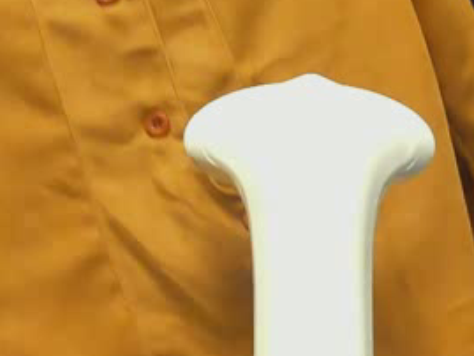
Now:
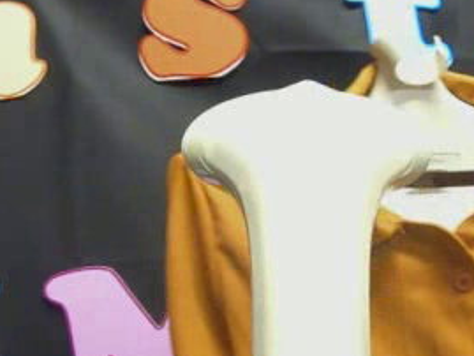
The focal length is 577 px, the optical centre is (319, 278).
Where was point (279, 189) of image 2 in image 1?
moved
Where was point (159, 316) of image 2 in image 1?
out of view
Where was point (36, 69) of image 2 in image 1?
out of view
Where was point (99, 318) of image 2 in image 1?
out of view
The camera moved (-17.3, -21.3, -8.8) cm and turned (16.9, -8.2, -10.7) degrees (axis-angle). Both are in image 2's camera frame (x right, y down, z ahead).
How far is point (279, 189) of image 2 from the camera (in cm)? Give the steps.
Match in image 1: it moved, so can't triangulate
Estimated depth ≈ 14.8 cm
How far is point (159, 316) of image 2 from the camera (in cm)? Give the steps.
Match in image 1: out of view, so can't triangulate
Estimated depth ≈ 92.3 cm
